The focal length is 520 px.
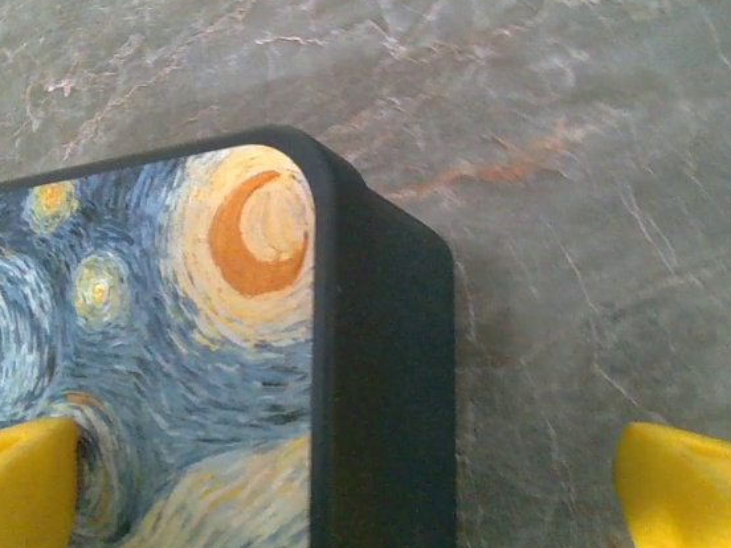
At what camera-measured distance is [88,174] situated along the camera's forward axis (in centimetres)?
10.2

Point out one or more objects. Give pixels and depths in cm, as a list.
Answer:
- bench [560, 139]: 13.6 cm

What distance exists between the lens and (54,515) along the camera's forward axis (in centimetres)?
8.6

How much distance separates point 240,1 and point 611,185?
0.495 feet

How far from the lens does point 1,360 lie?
106 mm

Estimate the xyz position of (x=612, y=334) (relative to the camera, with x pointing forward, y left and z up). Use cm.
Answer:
(12.6, -5.9, -1.4)

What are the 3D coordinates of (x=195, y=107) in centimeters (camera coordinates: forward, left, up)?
(19.5, 6.6, 6.4)

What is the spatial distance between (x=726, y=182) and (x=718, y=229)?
11 millimetres

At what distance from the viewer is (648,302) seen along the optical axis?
123 millimetres

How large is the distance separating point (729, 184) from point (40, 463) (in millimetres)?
149

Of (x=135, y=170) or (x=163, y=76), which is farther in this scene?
(x=163, y=76)

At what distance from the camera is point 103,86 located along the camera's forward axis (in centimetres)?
22.2

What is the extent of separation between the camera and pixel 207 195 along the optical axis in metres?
0.089

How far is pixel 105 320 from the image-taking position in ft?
0.313

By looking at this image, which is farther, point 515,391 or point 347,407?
point 515,391

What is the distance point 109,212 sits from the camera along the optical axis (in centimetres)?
9.8

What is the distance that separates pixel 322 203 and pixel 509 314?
0.074 m

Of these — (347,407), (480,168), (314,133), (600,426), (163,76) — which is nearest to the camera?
(347,407)
